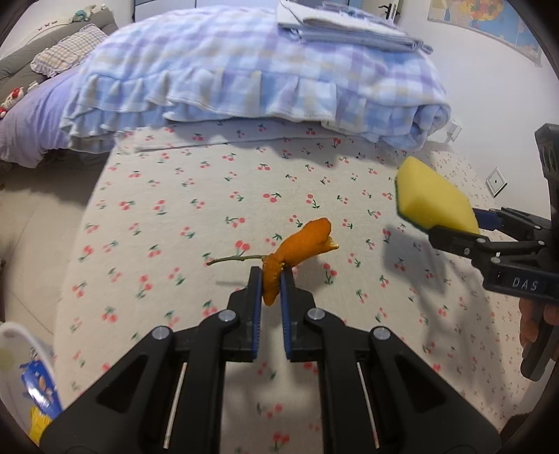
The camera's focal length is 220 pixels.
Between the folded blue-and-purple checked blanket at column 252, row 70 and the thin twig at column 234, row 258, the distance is 211mm.
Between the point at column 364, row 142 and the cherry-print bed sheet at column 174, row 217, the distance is 284mm.
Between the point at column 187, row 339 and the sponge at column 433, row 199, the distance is 174mm.
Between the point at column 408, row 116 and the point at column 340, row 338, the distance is 304mm.
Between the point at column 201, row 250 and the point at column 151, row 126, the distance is 207mm.
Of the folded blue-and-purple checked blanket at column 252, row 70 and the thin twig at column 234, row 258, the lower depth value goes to the thin twig.
